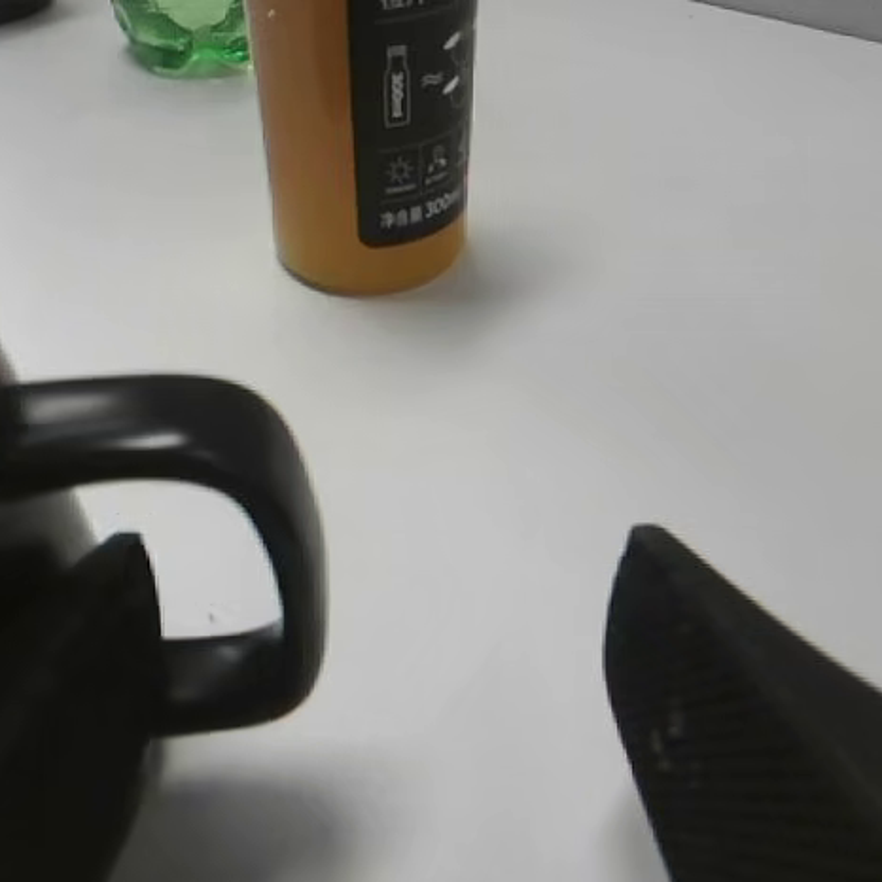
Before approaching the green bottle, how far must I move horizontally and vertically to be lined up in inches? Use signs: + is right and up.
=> -2.9, 2.3
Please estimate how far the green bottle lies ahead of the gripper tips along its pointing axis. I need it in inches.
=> 11.2
